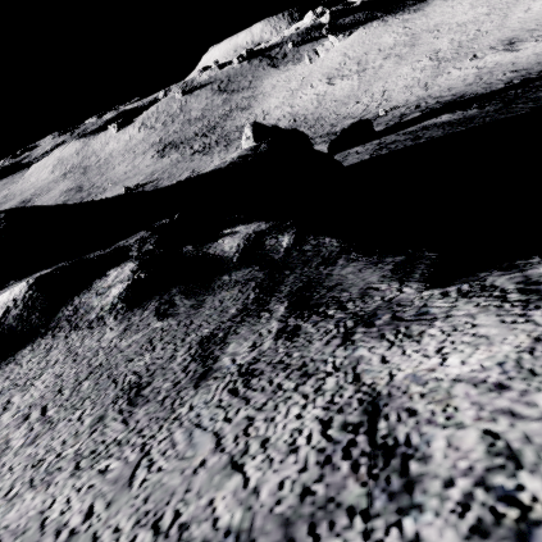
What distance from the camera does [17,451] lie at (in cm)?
195

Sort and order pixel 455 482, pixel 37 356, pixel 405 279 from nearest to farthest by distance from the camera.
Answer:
pixel 455 482, pixel 405 279, pixel 37 356

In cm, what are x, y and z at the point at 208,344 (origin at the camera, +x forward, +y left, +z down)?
(226, 34, 40)

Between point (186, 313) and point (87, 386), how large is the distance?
0.75 m

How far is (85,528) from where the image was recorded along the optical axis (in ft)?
4.36

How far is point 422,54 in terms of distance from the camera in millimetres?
47783

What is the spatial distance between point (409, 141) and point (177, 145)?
70.8 metres

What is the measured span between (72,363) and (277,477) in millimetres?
1947

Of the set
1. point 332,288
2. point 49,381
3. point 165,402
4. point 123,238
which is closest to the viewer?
point 165,402

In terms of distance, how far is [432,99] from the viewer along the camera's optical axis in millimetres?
26691

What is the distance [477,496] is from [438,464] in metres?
0.12

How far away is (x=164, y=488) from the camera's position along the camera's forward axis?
1.34 meters

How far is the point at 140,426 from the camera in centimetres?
176

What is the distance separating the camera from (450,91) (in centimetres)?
2671

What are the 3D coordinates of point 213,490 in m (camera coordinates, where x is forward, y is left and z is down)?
(1.25, 0.17, 0.65)

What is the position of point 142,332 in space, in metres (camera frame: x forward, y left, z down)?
(2.71, 0.84, 0.40)

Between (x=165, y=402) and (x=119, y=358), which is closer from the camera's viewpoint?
(x=165, y=402)

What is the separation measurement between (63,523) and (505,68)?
32.6 m

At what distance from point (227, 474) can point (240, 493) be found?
4.0 inches

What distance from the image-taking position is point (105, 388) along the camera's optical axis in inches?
85.9

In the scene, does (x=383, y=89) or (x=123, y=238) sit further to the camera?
(x=383, y=89)

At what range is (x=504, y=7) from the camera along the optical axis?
4395cm
